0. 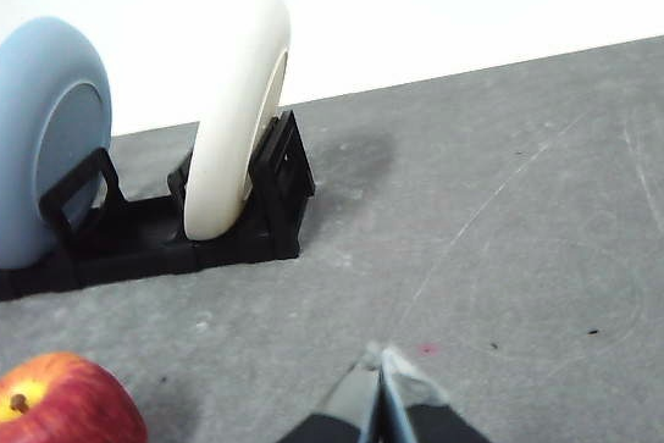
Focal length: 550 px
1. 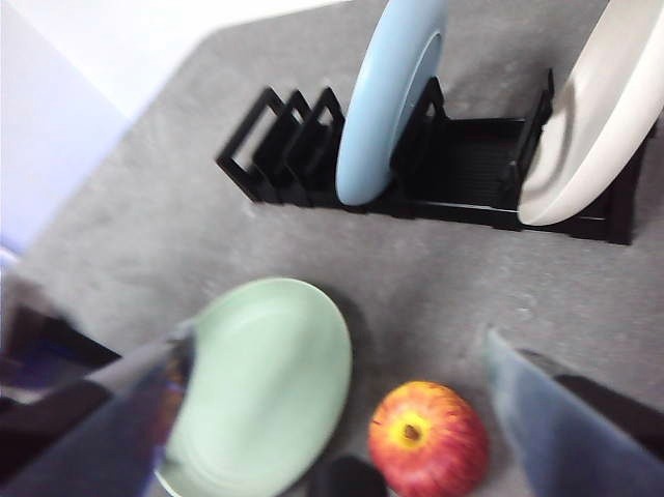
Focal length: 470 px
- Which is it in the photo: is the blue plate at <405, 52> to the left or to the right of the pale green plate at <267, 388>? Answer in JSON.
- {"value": "right"}
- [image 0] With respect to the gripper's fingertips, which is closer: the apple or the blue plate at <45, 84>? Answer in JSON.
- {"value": "apple"}
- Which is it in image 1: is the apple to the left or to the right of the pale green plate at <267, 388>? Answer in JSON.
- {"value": "right"}
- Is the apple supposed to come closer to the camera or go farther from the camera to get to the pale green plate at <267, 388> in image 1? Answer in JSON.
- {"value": "farther"}
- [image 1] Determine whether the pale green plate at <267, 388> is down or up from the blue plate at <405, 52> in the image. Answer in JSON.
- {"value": "down"}
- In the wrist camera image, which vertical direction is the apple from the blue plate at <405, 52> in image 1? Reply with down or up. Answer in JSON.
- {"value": "down"}
